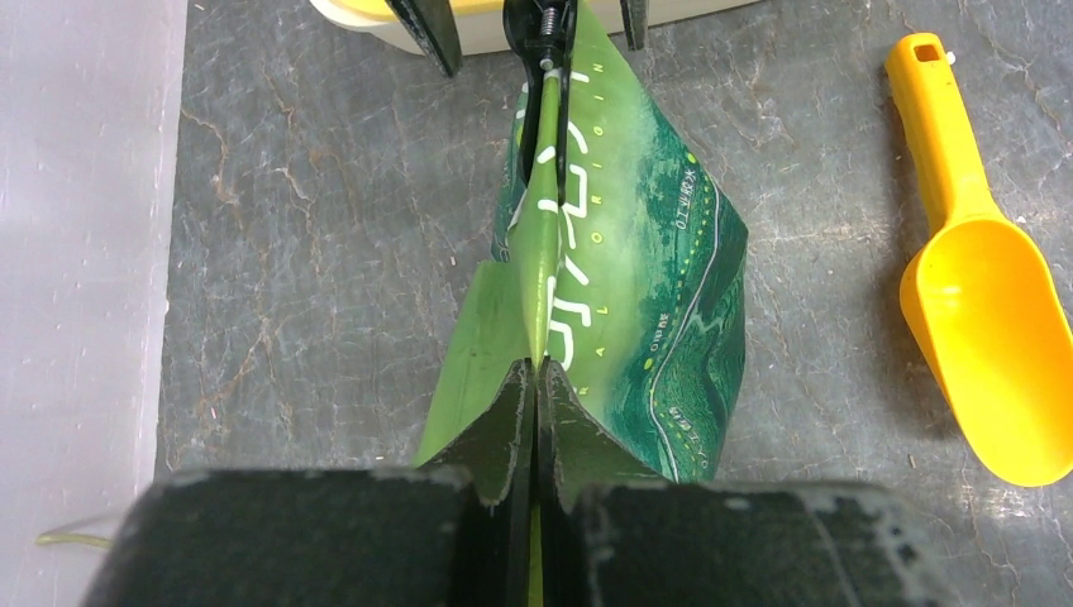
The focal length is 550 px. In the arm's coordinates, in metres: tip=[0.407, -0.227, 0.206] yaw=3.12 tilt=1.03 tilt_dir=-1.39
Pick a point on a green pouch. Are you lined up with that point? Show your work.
Green pouch: pixel (633, 291)
Where the gripper would land if lowered straight down: (639, 372)
Error right in the image ~ 0.020 m
Error up in the image ~ 0.026 m
Image right, in the arm's axes = (cos(yaw), sin(yaw)) = (cos(3.12), sin(3.12)) = (-1.000, 0.022)
Image up, in the arm's axes = (-sin(yaw), cos(yaw)) = (-0.022, -1.000)
Move = error right * image right + error up * image up = 0.020 * (-1.000, 0.022) + 0.026 * (-0.022, -1.000) = (-0.021, -0.026) m
Target = tip + move = (0.407, -0.227) + (-0.021, -0.026) = (0.386, -0.253) m
Length of the move = sqrt((-0.021)**2 + (-0.026)**2) = 0.033 m
Lined up (within 0.02 m)? 0.033 >= 0.02, so no
